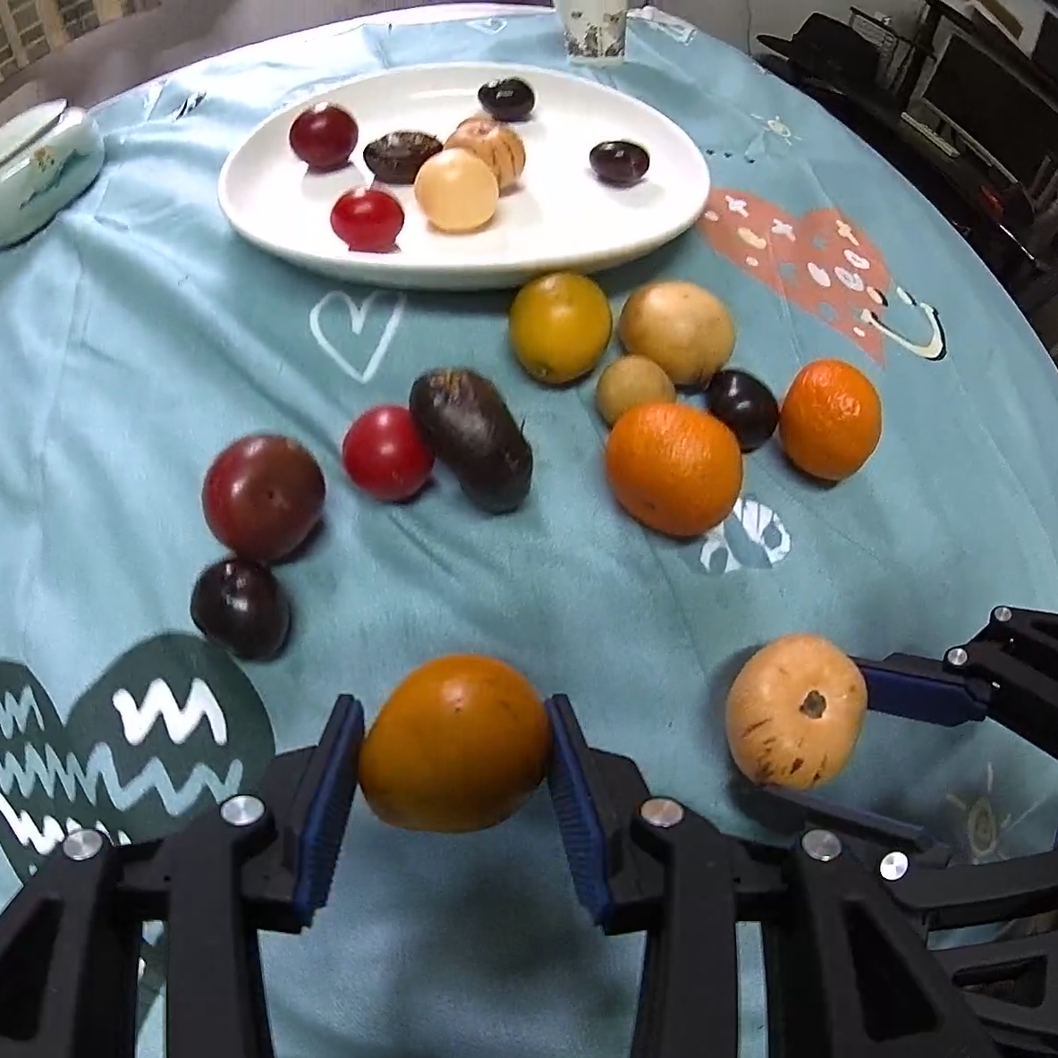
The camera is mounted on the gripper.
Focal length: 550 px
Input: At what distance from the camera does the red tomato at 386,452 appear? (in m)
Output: 0.164 m
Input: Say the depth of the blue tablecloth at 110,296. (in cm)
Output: 23.0 cm
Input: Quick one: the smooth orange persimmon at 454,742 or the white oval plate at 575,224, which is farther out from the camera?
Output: the white oval plate
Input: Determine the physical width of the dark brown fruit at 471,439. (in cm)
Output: 2.5 cm
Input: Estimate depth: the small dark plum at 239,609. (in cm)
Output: 14.9 cm
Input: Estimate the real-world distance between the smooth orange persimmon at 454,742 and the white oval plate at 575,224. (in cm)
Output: 24.1 cm
